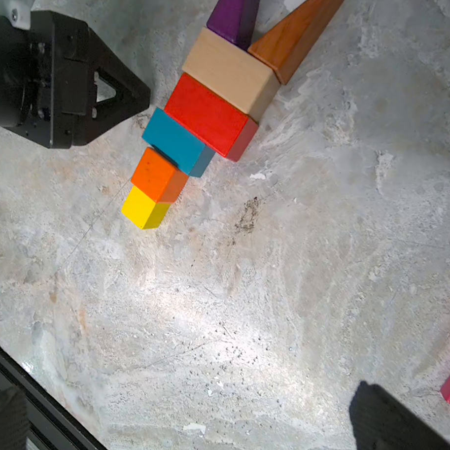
Actual length of the beige block near (223, 66), please. Round it. Answer: I'd guess 6 centimetres.
Teleop here, how wide is the orange cube near (160, 179) so I can set the jaws? Round it. Answer: About 4 centimetres.
